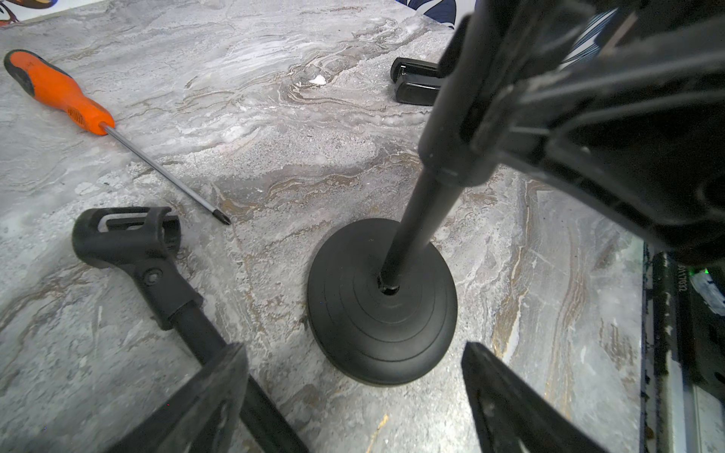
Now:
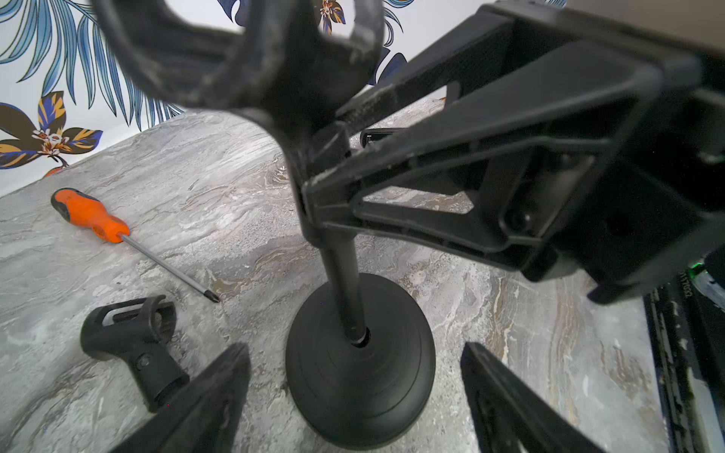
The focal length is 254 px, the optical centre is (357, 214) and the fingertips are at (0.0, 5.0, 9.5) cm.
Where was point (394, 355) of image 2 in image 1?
[421, 308]
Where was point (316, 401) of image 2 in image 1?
[339, 338]
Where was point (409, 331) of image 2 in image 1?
[437, 286]
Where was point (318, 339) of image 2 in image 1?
[345, 280]
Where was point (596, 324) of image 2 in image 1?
[600, 302]
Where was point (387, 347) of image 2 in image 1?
[416, 298]
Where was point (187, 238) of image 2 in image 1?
[187, 145]
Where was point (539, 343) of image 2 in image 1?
[548, 312]
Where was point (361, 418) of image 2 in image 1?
[382, 361]
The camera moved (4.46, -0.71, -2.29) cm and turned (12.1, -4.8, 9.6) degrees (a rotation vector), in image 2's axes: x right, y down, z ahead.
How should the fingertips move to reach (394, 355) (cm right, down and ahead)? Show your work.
Match in image 1: (421, 308)
Lens distortion: small
Without the rotation = (421, 308) rotated by (-12.1, 4.8, -9.6) degrees = (474, 363)
Disparity in x = 474 - 394 = 80 px
Pixels from centre = 474 - 357 = 117 px
Depth = (focal length × move right - pixels from centre × move ahead) / disparity = (254 × 4.46 - 117 × (-2.29)) / 80 = (1132.84 - (-267.93)) / 80 = 1400.77 / 80 = 17.5 cm
Right of the camera ≈ 2.6 cm
Down from the camera ≈ 9.2 cm
From the fingertips = (right, down, depth) - fingertips = (2.6, 9.2, 17.5) - (0.0, 5.0, 9.5) = (2.6, 4.2, 8.0) cm
Between the fingers? no
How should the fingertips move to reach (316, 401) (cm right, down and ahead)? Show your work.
Match in image 1: (339, 338)
Lens distortion: small
Without the rotation = (339, 338) rotated by (-12.1, 4.8, -9.6) degrees = (388, 413)
Disparity in x = 388 - 316 = 72 px
Pixels from centre = 388 - 357 = 31 px
Depth = (focal length × move right - pixels from centre × move ahead) / disparity = (254 × 4.46 - 31 × (-2.29)) / 72 = (1132.84 - (-70.99)) / 72 = 1203.83 / 72 = 16.7 cm
Right of the camera ≈ -2.7 cm
Down from the camera ≈ 11.5 cm
From the fingertips = (right, down, depth) - fingertips = (-2.7, 11.5, 16.7) - (0.0, 5.0, 9.5) = (-2.7, 6.5, 7.2) cm
Between the fingers? no
